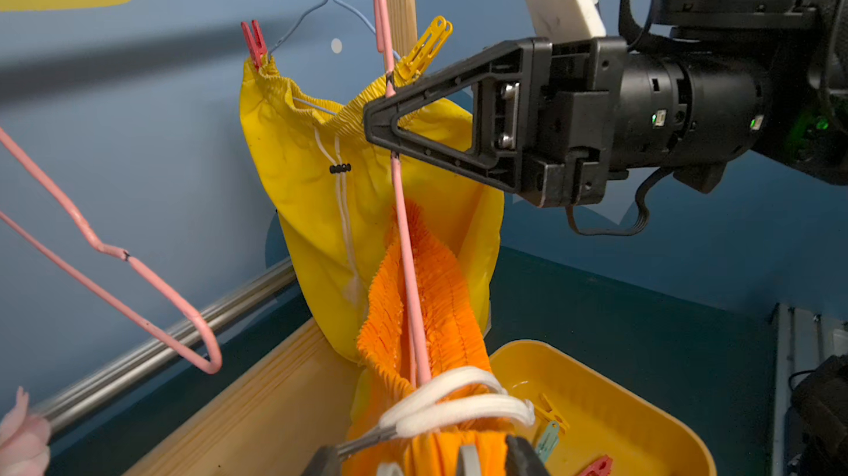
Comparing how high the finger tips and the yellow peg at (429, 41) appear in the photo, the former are lower.
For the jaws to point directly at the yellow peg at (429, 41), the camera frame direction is up.
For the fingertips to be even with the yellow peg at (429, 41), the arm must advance 29.8 centimeters.
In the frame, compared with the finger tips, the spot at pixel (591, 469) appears lower.
